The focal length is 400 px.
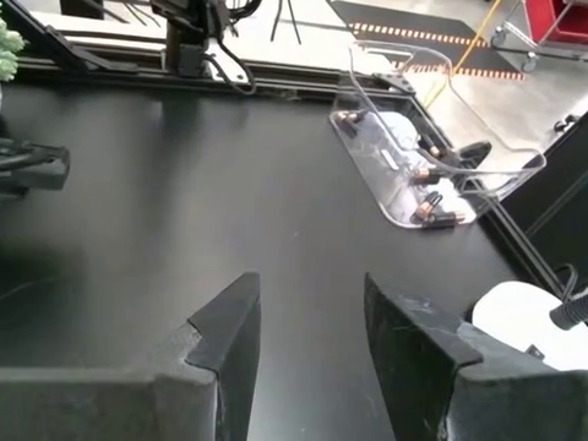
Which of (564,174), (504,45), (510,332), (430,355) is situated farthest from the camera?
(504,45)

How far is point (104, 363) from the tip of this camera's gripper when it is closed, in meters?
0.25

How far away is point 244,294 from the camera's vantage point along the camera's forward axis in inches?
3.46

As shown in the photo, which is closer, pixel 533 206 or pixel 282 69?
pixel 282 69

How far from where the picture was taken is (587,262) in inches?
54.82

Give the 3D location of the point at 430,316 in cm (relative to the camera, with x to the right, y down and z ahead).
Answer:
(2.6, 1.9, 7.9)

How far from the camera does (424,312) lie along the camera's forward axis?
0.08 m

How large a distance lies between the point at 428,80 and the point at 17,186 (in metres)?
0.70

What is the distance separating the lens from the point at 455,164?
0.60m

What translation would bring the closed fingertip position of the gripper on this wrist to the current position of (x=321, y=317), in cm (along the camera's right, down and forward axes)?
(2.2, 7.3, 26.7)

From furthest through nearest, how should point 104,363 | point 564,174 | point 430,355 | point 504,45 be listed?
1. point 504,45
2. point 564,174
3. point 104,363
4. point 430,355

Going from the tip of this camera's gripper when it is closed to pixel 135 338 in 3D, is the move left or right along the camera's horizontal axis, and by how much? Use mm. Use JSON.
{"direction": "left", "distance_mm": 131}

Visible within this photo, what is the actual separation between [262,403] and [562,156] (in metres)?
1.63

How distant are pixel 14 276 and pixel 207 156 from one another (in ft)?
0.80

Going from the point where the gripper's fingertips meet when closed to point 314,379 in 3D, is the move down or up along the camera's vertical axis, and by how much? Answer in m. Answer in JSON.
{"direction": "down", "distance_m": 0.114}

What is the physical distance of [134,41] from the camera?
59.4 cm

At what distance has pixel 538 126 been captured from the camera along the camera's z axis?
10.342 feet

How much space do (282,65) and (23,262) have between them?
1.610 ft

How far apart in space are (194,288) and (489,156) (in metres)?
0.50

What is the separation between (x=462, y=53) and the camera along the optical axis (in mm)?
3757

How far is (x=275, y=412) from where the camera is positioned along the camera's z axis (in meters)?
0.31

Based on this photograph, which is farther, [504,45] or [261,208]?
[504,45]

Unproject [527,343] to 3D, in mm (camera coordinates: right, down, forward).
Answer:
(223, 118, 392)

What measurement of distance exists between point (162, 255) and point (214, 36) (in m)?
0.32

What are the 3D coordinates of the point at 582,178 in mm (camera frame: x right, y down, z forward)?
(944, -138, 1355)

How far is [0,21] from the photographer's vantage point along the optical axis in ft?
1.16
